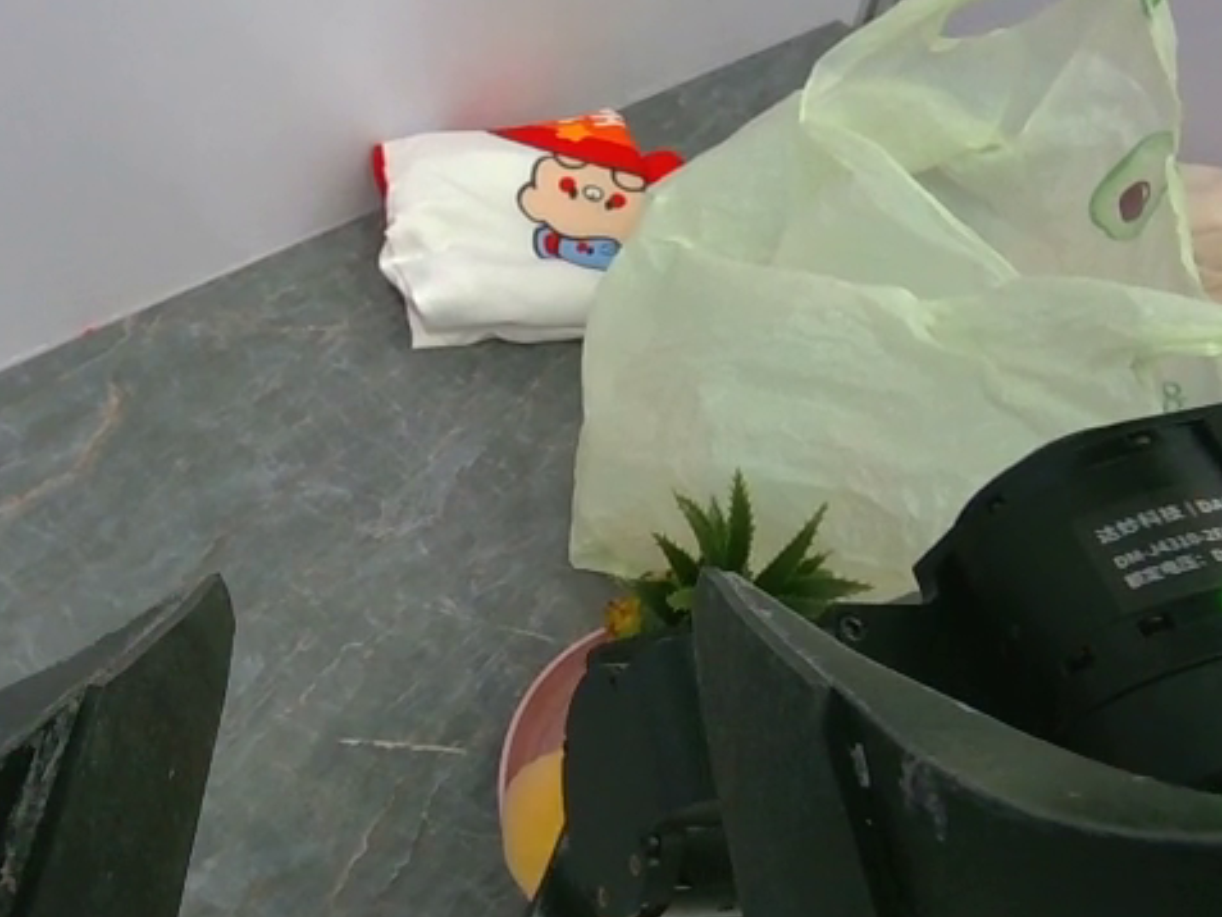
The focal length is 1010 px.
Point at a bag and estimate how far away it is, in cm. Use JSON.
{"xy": [926, 275], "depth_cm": 45.4}
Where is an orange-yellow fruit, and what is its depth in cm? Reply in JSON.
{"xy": [534, 803], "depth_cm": 44.9}
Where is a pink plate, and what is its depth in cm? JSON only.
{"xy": [539, 723], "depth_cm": 51.8}
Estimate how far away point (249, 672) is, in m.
0.562
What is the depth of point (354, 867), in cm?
49.9
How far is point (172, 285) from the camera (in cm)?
74.2
